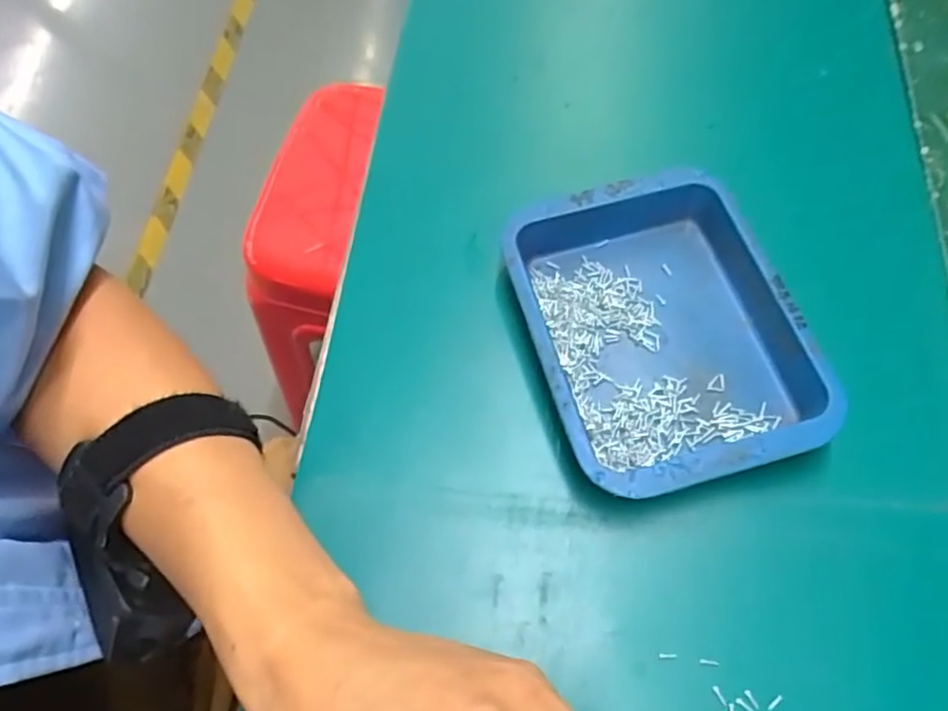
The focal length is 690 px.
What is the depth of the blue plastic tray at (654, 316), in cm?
32.3
